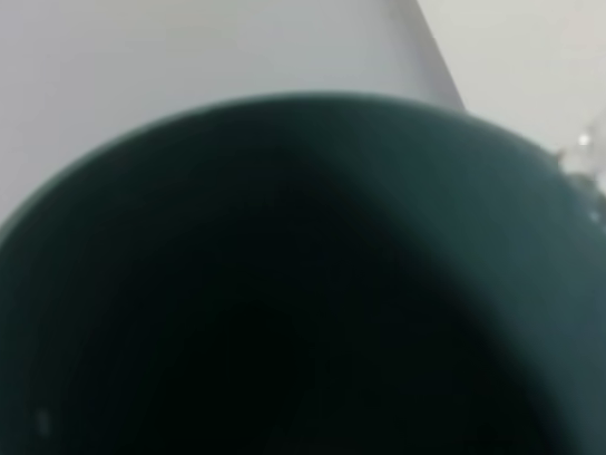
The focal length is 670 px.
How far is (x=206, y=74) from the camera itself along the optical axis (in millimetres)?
432

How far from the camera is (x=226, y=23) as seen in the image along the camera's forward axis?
0.436m

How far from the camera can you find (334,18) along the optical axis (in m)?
0.445

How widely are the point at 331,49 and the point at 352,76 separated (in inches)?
0.87

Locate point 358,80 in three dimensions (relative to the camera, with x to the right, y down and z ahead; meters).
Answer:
(0.036, -0.096, 0.446)

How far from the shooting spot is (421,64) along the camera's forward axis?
445 millimetres

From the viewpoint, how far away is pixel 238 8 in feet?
1.433

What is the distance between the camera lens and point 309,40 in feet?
1.453

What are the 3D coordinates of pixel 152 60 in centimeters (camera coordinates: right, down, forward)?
(-9.4, -10.4, 42.8)

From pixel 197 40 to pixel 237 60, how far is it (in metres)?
0.028

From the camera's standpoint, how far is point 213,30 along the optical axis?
0.435m

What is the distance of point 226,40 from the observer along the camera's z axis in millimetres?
436

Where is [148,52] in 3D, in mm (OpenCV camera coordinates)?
(-96, -109, 428)

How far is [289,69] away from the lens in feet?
1.442
